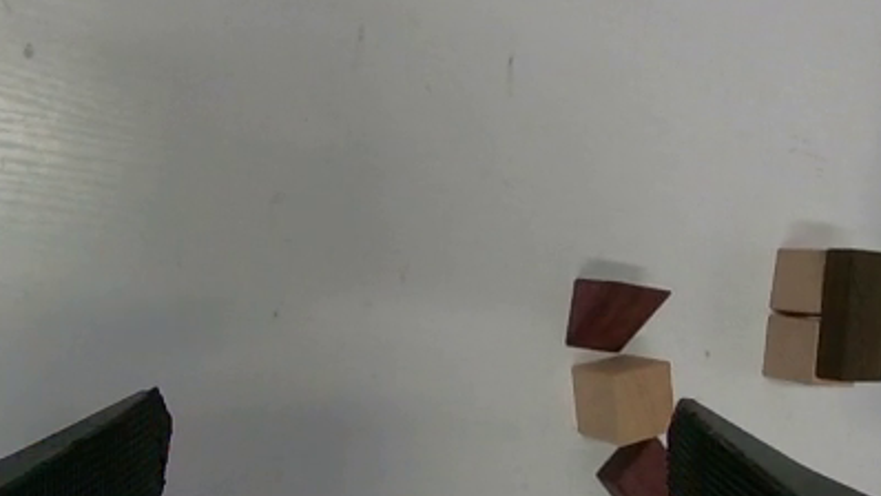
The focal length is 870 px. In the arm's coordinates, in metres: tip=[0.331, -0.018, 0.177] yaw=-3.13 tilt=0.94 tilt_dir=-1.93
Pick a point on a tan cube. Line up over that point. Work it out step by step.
Tan cube: pixel (623, 397)
Going straight down, the gripper lands at: (214, 341)
Error right in the image ≈ 0.156 m
Error up in the image ≈ -0.024 m
Image right, in the arm's axes = (cos(yaw), sin(yaw)) = (cos(-3.13), sin(-3.13)) = (-1.000, -0.012)
Image up, in the arm's axes = (-sin(yaw), cos(yaw)) = (0.012, -1.000)
Move = error right * image right + error up * image up = 0.156 * (-1.000, -0.012) + (-0.024) * (0.012, -1.000) = (-0.156, 0.022) m
New position = tip + move = (0.331, -0.018) + (-0.156, 0.022) = (0.175, 0.004) m
Distance to move = sqrt((-0.156)^2 + 0.022^2) = 0.158 m
Lined up already (within 0.02 m)? 0.158 >= 0.02, so no
